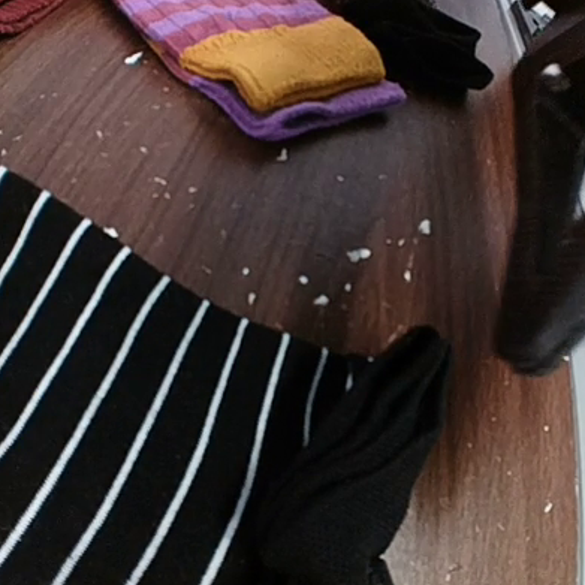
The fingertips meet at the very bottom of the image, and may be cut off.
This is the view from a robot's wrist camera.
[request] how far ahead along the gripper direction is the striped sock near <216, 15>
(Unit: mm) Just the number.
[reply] 117
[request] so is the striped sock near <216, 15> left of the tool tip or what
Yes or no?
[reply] yes
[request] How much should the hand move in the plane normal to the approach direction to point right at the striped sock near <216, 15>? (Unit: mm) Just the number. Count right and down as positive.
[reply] -44, -120
